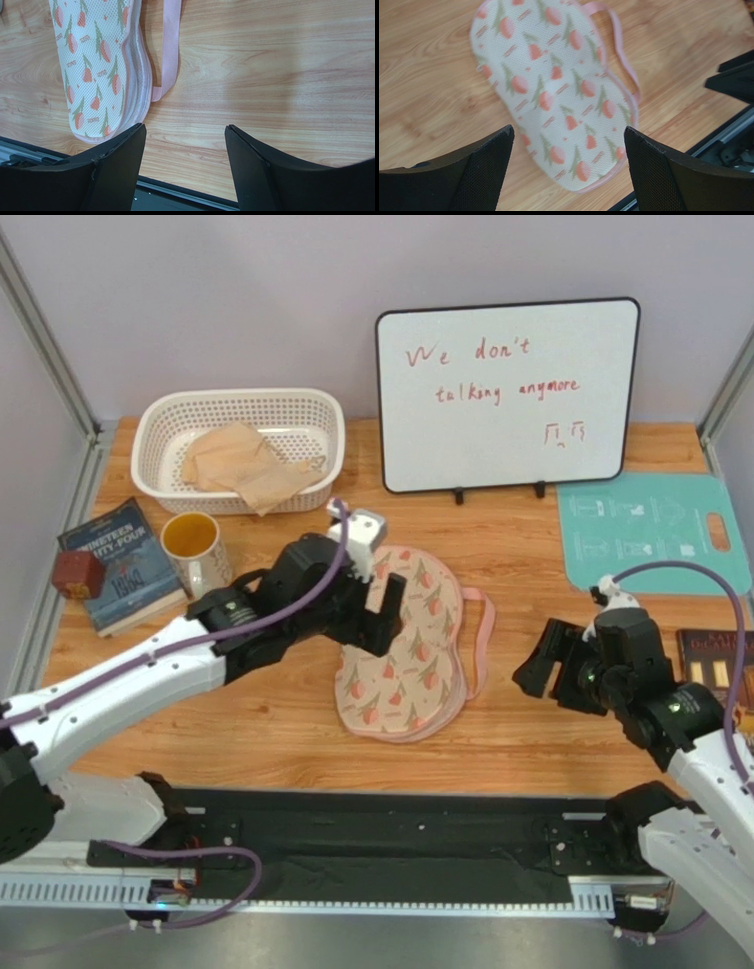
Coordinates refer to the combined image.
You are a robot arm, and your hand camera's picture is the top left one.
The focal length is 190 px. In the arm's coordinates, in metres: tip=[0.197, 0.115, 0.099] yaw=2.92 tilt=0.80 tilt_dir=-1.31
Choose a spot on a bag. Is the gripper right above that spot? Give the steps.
Bag: pixel (94, 65)
Where the gripper would land: (217, 105)
Error right in the picture: about -0.176 m
Error up in the picture: about 0.050 m
Picture right, in the arm's axes = (cos(yaw), sin(yaw)) = (cos(2.92), sin(2.92)) = (-0.976, 0.220)
Picture up, in the arm's axes = (-sin(yaw), cos(yaw)) = (-0.220, -0.976)
Move = error right * picture right + error up * picture up = -0.176 * (-0.976, 0.220) + 0.050 * (-0.220, -0.976) = (0.161, -0.088) m
Target = tip + move = (0.197, 0.115) + (0.161, -0.088) = (0.358, 0.027) m
Length of the move = sqrt(0.161^2 + (-0.088)^2) = 0.183 m
Lined up (within 0.02 m)? 0.183 >= 0.02, so no
